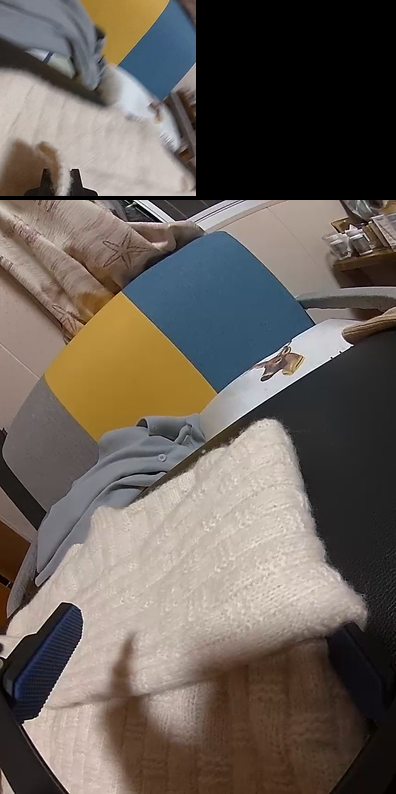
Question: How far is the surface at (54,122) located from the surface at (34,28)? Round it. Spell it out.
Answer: thirty-five centimetres

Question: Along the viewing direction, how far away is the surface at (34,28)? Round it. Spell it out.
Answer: forty-two centimetres

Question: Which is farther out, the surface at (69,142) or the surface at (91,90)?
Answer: the surface at (91,90)

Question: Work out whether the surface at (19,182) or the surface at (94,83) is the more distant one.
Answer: the surface at (94,83)

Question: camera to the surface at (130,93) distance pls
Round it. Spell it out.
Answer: sixty-nine centimetres

